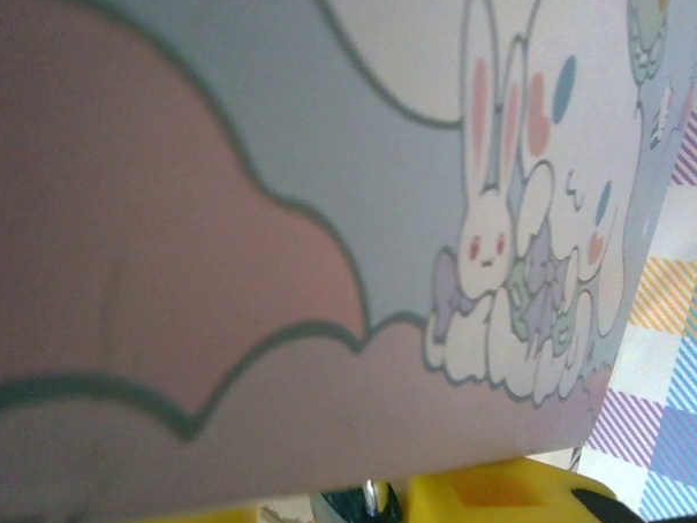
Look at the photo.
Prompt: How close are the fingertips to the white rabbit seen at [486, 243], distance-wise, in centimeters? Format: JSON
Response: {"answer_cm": 5.3}

